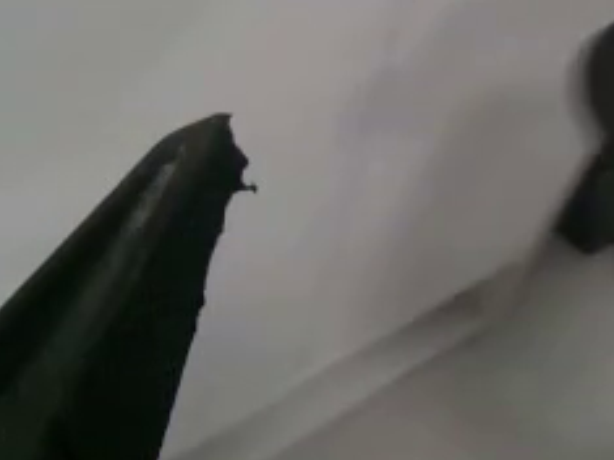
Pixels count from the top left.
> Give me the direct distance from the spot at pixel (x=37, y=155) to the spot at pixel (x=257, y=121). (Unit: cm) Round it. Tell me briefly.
About 7 centimetres, straight-line.
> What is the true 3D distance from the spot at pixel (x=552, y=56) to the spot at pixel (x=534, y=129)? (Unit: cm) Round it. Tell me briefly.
Around 4 centimetres, point to point.
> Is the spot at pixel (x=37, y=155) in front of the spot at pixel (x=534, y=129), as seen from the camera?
yes
